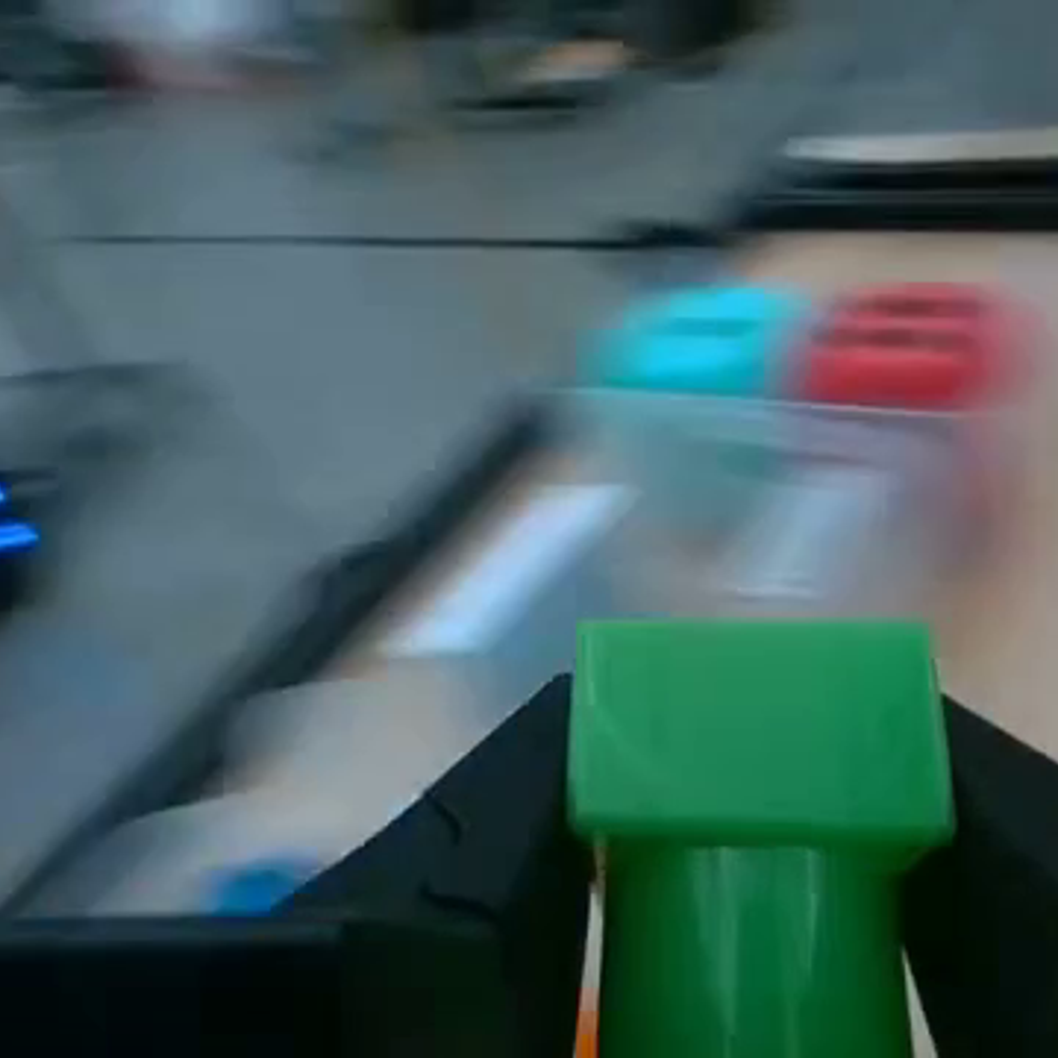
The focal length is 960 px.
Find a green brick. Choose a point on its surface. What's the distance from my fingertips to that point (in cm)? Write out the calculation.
Where the fingertips would meet: at (719, 706), depth ≈ 11.0 cm
Green brick: at (762, 771), depth ≈ 7.7 cm
Forward = object depth − fingertip depth = 7.7 − 11.0 = -3.3 cm
Right of the fingertips ≈ 0.1 cm
Down from the fingertips ≈ 0.0 cm
Straight-line distance = √(forward² + right² + down²) = √((-3.3)² + 0.1² + 0.0²) = 3.3 cm
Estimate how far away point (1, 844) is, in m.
1.568
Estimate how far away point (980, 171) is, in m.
0.635
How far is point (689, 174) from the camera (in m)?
3.275
